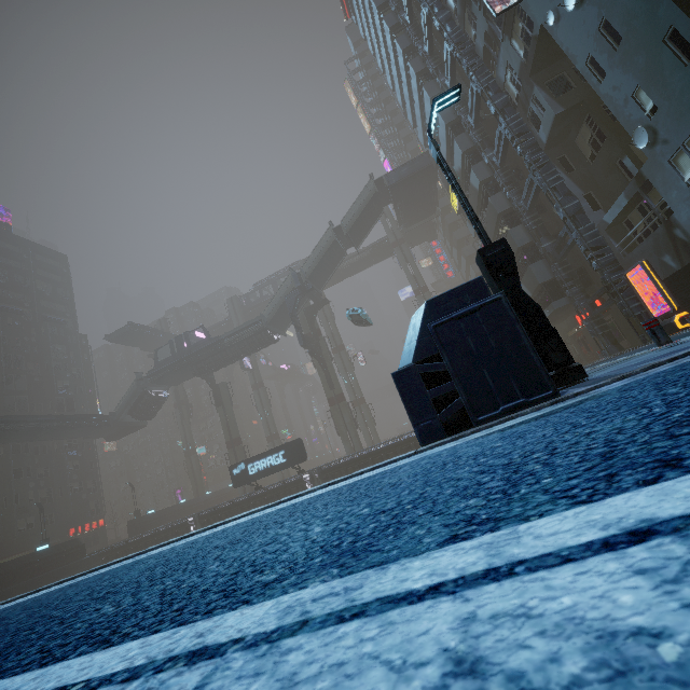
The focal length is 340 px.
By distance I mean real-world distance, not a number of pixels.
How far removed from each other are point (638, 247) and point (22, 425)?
176ft

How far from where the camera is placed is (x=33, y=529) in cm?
4084

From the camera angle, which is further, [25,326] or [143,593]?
[25,326]

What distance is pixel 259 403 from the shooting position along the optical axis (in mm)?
57656

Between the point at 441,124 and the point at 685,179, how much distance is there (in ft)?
65.3

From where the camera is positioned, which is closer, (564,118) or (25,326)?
(564,118)

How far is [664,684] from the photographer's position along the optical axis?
1.13ft

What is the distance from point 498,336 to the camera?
4949mm

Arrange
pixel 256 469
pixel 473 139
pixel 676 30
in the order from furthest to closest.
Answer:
pixel 256 469 > pixel 473 139 > pixel 676 30

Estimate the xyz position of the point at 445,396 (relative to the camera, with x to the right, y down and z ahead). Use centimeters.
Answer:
(150, 76, 514)

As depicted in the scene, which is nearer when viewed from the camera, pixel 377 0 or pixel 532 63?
pixel 532 63

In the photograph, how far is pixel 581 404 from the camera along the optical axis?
2803mm

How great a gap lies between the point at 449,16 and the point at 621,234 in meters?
18.0

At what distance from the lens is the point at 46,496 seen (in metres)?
44.8

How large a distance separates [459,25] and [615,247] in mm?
19547

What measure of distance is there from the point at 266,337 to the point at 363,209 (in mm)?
19023

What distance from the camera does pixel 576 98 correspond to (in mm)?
18875

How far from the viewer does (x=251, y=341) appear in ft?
138

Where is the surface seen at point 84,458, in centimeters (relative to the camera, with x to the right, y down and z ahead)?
(-3847, 1680, 5097)

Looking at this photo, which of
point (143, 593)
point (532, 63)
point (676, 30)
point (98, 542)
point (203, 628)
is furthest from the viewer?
point (98, 542)

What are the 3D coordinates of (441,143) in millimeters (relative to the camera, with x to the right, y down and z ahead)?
(8635, -17994, 30875)

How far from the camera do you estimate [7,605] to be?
16.8 ft

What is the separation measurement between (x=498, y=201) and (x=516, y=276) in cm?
2221
